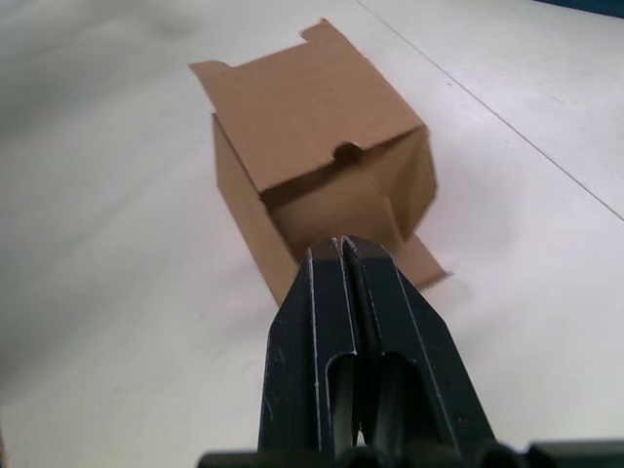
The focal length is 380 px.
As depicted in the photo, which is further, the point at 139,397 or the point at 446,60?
the point at 446,60

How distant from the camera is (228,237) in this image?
0.801ft

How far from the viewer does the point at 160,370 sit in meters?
0.20

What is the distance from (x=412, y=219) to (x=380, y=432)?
17.9 cm

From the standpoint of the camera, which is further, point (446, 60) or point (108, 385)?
point (446, 60)

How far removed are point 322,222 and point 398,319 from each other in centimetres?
18.1

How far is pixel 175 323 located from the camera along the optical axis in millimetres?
217

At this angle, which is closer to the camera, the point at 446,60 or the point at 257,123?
the point at 257,123

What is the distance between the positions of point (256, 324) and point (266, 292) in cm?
1.9

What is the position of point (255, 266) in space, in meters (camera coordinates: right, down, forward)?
(-0.035, 0.021, 0.233)

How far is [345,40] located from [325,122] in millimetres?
73

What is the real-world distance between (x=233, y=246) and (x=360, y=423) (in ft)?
0.60

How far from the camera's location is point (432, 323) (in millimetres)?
65

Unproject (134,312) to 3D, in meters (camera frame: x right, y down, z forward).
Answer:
(-0.104, 0.047, 0.221)

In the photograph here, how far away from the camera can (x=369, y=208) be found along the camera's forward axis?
0.25 meters

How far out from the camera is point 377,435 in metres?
0.07

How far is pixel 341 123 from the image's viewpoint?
20.4 centimetres

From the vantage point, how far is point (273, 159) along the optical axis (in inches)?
7.58

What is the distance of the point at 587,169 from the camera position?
26.6 centimetres

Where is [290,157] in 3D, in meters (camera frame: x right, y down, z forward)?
(-0.012, -0.037, 0.193)

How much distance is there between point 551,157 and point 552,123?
3.6 cm
